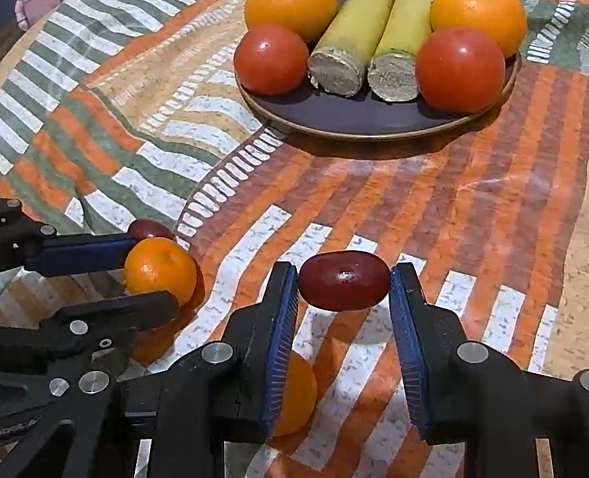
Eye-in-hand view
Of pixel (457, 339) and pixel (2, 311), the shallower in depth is pixel (457, 339).
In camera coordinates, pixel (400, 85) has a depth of 0.225m.
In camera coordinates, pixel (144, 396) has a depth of 0.076m.
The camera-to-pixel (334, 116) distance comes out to 0.233m.
